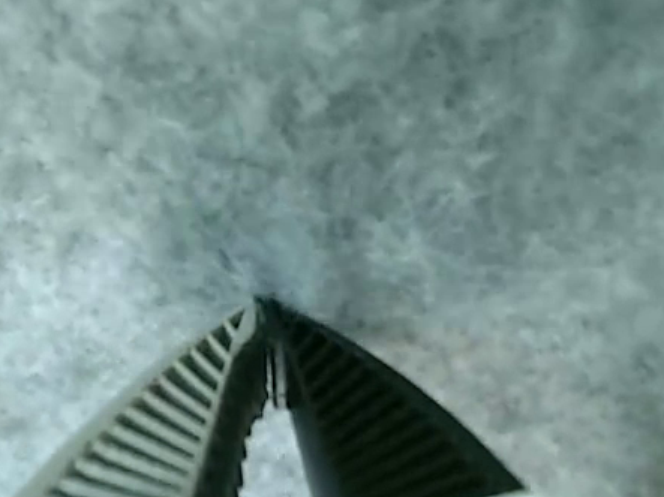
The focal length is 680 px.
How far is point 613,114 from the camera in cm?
11.7

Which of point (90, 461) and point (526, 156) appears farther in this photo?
point (526, 156)

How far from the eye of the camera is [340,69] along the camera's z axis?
4.66 inches

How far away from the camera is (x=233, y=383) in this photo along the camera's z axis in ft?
0.339

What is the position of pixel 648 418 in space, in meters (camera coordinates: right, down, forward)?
(0.064, 0.034, 0.139)

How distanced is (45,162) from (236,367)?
5.4 cm

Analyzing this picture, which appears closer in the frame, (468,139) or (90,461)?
(90,461)

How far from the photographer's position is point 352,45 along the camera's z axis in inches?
4.58

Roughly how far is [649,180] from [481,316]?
1.55 inches

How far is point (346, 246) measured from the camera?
0.430 ft

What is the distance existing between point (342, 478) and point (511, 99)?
0.070m

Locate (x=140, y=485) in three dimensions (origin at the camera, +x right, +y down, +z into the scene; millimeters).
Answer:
(-24, 29, 85)

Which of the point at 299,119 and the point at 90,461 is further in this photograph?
the point at 299,119

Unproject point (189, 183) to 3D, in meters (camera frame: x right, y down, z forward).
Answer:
(-0.027, -0.012, 0.127)

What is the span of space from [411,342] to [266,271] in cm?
3.3

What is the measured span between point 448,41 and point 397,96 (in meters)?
0.013

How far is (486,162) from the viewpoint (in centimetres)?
12.2

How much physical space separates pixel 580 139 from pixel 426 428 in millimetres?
59

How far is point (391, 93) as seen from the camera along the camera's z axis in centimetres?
12.0

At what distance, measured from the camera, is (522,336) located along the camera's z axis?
0.135m

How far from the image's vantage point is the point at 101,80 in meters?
0.118
